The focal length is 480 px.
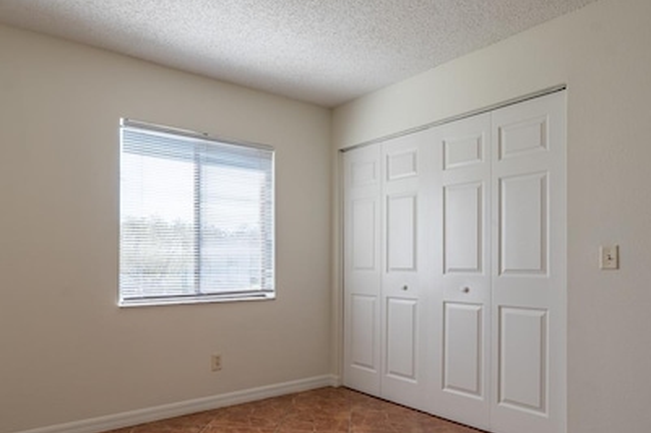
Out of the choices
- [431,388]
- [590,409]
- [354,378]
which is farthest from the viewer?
[354,378]

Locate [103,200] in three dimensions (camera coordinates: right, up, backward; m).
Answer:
(-1.47, 0.10, -3.07)

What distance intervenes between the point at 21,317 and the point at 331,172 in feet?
8.92

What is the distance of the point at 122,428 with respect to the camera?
2.96m

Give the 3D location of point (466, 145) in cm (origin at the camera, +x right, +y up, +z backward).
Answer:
(96, 47, -338)

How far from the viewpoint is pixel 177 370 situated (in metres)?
3.29

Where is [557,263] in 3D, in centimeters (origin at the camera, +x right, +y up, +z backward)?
(134, -29, -284)

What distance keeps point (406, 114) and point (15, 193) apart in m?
2.73

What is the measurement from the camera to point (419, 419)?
331cm

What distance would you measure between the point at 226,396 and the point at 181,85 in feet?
7.74

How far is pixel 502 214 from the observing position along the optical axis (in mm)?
3122

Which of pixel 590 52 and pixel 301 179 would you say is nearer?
pixel 590 52

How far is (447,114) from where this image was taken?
3.46 m

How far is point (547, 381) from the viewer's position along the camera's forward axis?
2.81 meters

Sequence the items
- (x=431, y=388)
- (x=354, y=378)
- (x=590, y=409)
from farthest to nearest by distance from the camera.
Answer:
(x=354, y=378) > (x=431, y=388) > (x=590, y=409)

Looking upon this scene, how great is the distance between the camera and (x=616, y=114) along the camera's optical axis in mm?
2631

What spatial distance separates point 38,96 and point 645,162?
3.40 metres

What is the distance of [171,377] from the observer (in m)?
3.25

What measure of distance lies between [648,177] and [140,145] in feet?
9.96

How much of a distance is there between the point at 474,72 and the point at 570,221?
3.93 feet

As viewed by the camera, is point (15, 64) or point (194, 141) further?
point (194, 141)

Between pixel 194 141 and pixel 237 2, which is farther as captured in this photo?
pixel 194 141

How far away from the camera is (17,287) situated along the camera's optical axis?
2.69m
